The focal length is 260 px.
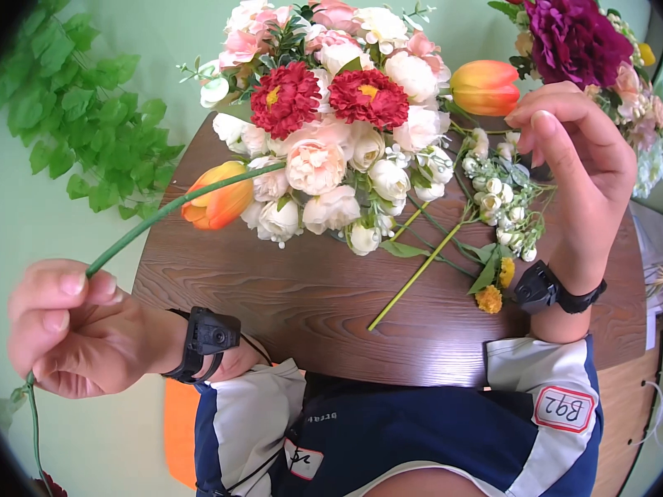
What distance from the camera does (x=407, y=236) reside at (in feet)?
1.213

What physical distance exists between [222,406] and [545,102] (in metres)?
0.364

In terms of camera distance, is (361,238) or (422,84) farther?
(361,238)

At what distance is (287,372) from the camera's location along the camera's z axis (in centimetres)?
30.3

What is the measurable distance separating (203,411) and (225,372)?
2.59 inches

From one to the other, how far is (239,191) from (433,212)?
0.326m

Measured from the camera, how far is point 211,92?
132 millimetres

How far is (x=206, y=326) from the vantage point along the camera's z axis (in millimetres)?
165

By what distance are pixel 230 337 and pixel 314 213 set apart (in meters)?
0.109

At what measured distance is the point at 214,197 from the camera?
126 millimetres

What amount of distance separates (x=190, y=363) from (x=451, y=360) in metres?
0.317

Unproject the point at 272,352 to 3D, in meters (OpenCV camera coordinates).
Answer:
(-0.091, 0.158, 0.356)

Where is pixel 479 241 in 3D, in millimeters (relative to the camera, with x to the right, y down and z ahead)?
(229, -10, 347)

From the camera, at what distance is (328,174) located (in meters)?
0.142

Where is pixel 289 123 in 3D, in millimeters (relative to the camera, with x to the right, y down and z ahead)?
(-22, -63, 116)

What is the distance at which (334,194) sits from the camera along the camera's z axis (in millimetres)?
139

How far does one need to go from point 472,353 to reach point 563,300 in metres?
0.173

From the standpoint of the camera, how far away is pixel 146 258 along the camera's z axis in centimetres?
48.0

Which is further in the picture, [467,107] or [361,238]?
[361,238]

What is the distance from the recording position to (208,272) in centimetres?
42.2
